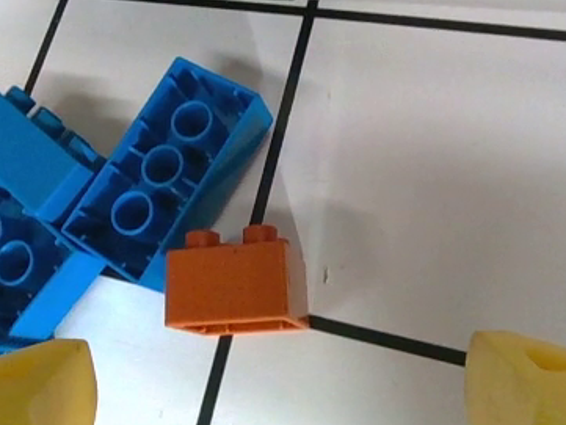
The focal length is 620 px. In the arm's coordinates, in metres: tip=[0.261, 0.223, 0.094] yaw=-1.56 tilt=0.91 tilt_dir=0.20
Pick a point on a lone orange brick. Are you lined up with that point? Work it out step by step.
Lone orange brick: at (235, 281)
Where the gripper would land if lowered straight down: (350, 392)
Offset right in the image ≈ -0.023 m
Offset up in the image ≈ 0.025 m
Image right, in the arm's axes = (cos(yaw), sin(yaw)) = (cos(-1.56), sin(-1.56)) = (0.011, -1.000)
Image up, in the arm's axes = (-sin(yaw), cos(yaw)) = (1.000, 0.011)
Move = offset right · image right + offset up · image up = -0.023 · (0.011, -1.000) + 0.025 · (1.000, 0.011) = (0.025, 0.023) m
Target = tip + move = (0.261, 0.223) + (0.025, 0.023) = (0.286, 0.246) m
Length of the move = √(0.025² + 0.023²) = 0.034 m
Lined up (within 0.02 m)? 0.034 ≥ 0.02, so no
